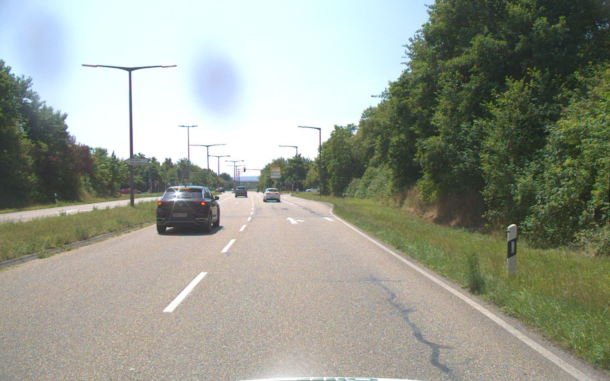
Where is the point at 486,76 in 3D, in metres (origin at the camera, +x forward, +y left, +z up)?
(18.94, -6.51, 3.92)

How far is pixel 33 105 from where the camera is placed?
5040 centimetres

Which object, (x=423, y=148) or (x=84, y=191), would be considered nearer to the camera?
(x=423, y=148)

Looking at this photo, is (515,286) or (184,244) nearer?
(515,286)

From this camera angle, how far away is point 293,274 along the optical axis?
29.4 ft

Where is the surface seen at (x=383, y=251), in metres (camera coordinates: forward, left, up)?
(12.18, -1.75, -1.45)

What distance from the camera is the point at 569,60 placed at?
17.5 metres

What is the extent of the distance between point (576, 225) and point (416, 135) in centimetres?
1216

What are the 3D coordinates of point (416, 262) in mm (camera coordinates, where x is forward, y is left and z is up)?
(10499, -2190, -1455)

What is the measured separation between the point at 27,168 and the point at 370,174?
36070mm

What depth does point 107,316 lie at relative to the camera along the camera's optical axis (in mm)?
6138

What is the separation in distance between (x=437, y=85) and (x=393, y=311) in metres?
17.2

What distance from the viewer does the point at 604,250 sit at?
11.2m

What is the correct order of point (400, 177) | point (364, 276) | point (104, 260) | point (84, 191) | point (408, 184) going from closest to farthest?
point (364, 276) < point (104, 260) < point (408, 184) < point (400, 177) < point (84, 191)

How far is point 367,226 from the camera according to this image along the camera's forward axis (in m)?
18.8

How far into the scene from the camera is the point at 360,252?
11942 mm

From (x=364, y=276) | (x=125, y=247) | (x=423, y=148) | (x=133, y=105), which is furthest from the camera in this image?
(x=133, y=105)

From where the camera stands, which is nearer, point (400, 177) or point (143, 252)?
point (143, 252)

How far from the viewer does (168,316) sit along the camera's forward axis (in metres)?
6.12

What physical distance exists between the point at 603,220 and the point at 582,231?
0.62 meters

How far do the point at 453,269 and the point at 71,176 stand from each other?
6179 centimetres

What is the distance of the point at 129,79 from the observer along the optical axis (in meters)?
33.1

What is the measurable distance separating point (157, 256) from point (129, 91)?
80.3 ft
